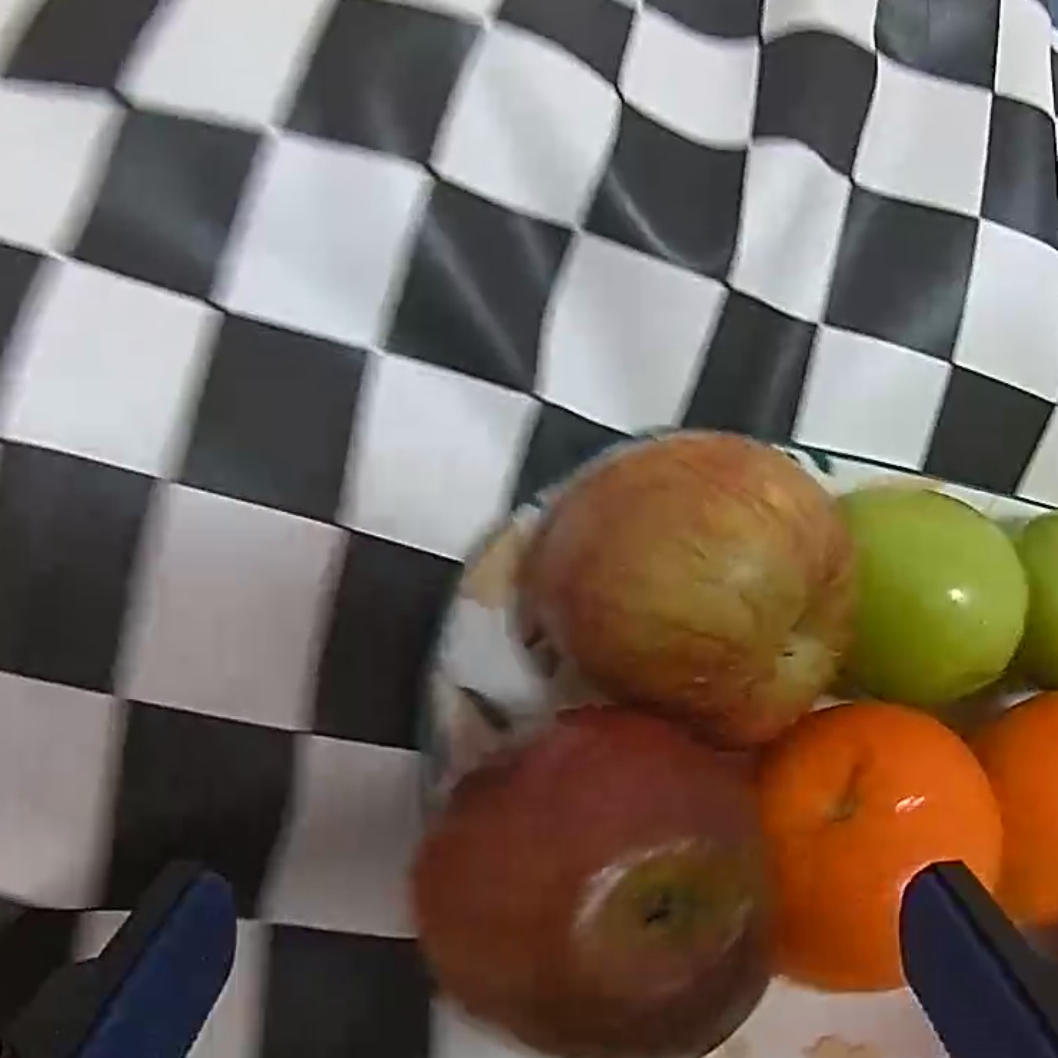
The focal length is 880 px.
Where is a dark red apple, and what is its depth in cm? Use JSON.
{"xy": [592, 901], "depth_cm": 12.7}
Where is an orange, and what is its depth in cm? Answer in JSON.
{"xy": [869, 792], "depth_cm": 16.9}
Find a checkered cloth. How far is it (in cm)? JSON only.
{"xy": [186, 243], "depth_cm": 17.3}
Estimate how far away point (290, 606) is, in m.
0.181
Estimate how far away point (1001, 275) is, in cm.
21.8
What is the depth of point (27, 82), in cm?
15.5
